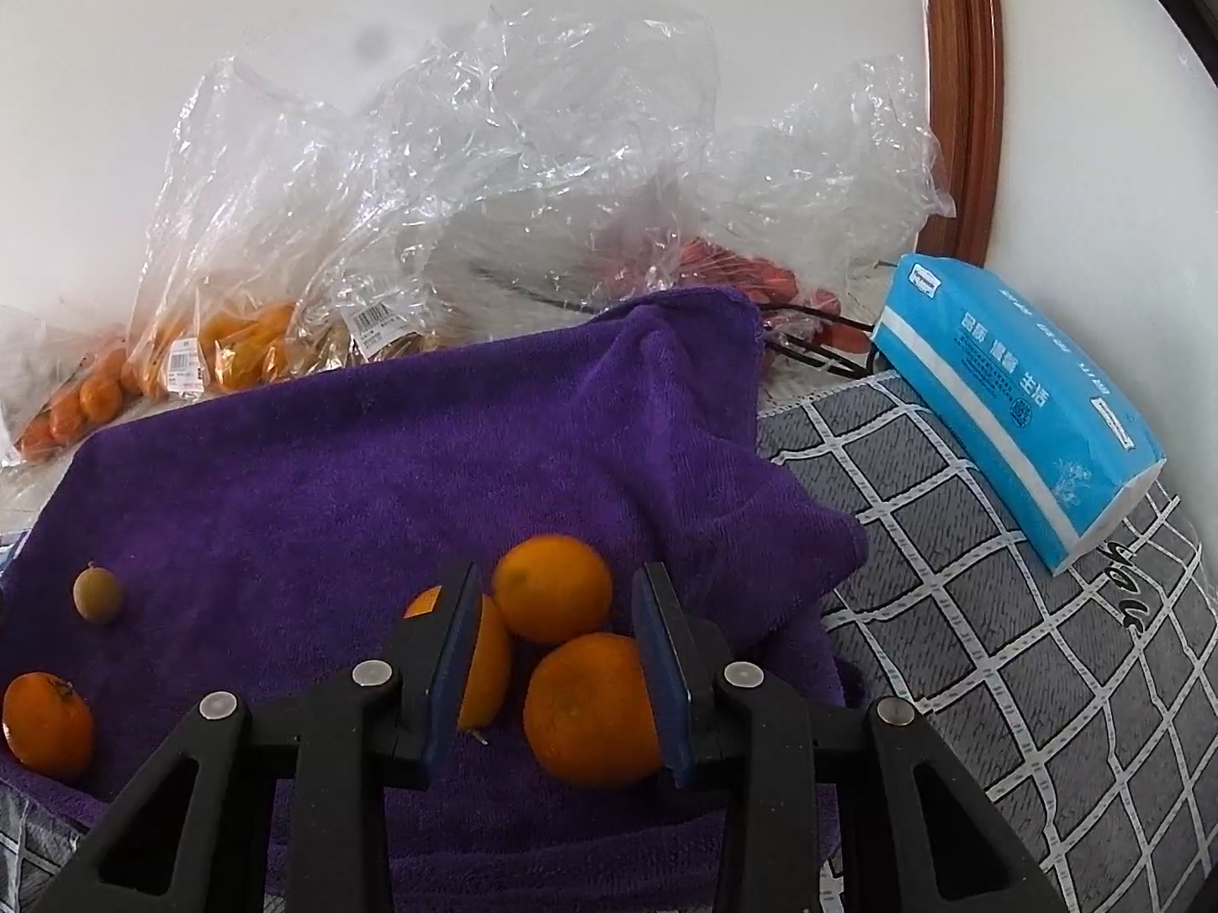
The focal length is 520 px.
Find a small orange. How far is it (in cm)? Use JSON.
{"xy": [552, 587], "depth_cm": 14.0}
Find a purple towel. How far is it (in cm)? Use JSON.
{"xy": [267, 530], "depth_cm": 19.8}
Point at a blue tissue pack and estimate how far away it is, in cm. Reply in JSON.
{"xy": [996, 401], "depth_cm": 15.6}
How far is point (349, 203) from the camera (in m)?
0.274
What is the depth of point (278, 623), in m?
0.161
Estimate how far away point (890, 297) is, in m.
0.212
